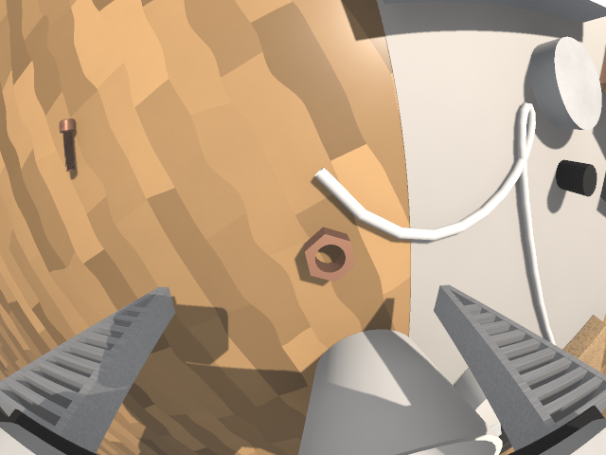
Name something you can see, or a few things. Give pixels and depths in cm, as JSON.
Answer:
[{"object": "cup", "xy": [388, 403], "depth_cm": 8.0}, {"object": "bolt", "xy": [68, 141], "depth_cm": 10.0}, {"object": "nut", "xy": [333, 266], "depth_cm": 11.9}, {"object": "cap", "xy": [577, 177], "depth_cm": 9.4}]

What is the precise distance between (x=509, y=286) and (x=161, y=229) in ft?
0.641

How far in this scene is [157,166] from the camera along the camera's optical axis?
0.111 meters

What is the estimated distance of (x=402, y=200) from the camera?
0.116m

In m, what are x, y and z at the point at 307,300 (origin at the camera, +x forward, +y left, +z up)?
(0.130, -0.002, -0.035)

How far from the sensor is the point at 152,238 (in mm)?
121

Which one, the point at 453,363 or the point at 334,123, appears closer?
the point at 334,123

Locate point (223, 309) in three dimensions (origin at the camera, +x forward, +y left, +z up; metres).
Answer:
(0.132, 0.040, -0.042)

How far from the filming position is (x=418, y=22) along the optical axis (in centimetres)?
9.2

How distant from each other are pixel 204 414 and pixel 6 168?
22.7 cm

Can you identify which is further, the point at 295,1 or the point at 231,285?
the point at 231,285

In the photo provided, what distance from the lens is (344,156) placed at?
111 millimetres

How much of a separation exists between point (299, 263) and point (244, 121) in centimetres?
6.7

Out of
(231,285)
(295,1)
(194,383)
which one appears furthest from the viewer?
(194,383)

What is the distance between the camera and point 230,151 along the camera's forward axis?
0.110m

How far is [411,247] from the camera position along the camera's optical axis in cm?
12.3

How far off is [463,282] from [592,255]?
0.449 ft

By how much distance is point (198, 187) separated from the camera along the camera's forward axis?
0.374 feet
